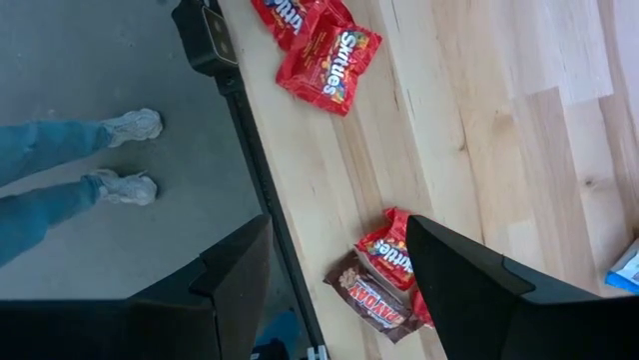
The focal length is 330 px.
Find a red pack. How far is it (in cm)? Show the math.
Position in the image: (322, 68)
Opposite edges: (296, 39), (363, 72)
Size in pixels = √((363 - 296)² + (72 - 39)²) = 75 px
Real size ≈ 6.6 cm
Depth = focal length · real size / size in pixels = 330 · 6.6 / 75 = 29.0 cm
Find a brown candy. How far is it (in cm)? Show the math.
Position in the image: (377, 306)
Opposite edges: (337, 264), (404, 335)
Size in pixels = √((404 - 337)² + (335 - 264)²) = 98 px
Real size ≈ 9.5 cm
Depth = focal length · real size / size in pixels = 330 · 9.5 / 98 = 32.0 cm
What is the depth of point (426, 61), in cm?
29.3
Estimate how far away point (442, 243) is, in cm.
8.2
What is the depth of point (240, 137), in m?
0.32
